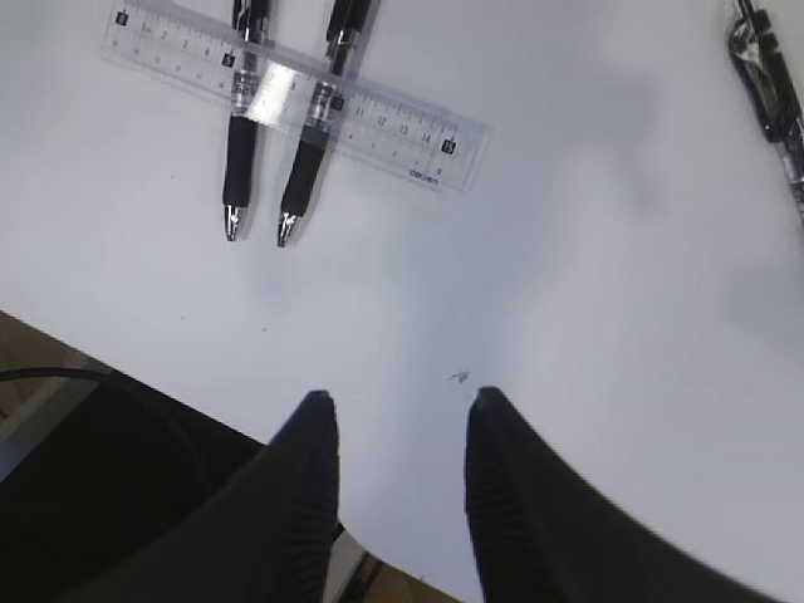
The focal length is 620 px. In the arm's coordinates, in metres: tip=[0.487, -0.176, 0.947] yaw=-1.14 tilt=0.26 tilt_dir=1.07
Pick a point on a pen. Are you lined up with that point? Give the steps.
Pen: pixel (347, 37)
Spot straight below the gripper: (446, 257)
Offset right in the picture ≈ -0.042 m
Offset up in the picture ≈ 0.093 m
Picture right, in the arm's axes = (cos(yaw), sin(yaw)) = (cos(-1.14), sin(-1.14)) = (0.418, -0.909)
Picture up, in the arm's axes = (-sin(yaw), cos(yaw)) = (0.909, 0.418)
Move = offset right × picture right + offset up × picture up = -0.042 × (0.418, -0.909) + 0.093 × (0.909, 0.418) = (0.067, 0.077) m
New position = tip + move = (0.487, -0.176) + (0.067, 0.077) = (0.554, -0.099) m
Distance to move = √(0.067² + 0.077²) = 0.102 m
Lined up (within 0.02 m)? 0.102 ≥ 0.02, so no
